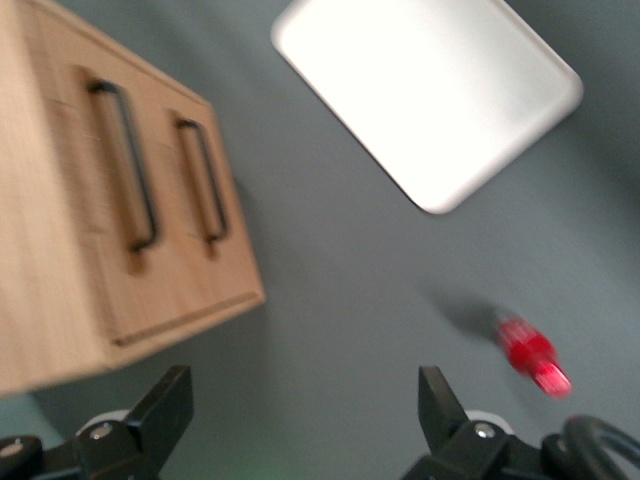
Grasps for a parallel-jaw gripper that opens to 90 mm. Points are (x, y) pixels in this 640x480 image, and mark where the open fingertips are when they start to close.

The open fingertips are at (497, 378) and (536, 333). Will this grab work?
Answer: No

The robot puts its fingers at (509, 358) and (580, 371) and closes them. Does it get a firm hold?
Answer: Yes

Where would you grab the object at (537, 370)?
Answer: [[506, 367], [581, 367]]

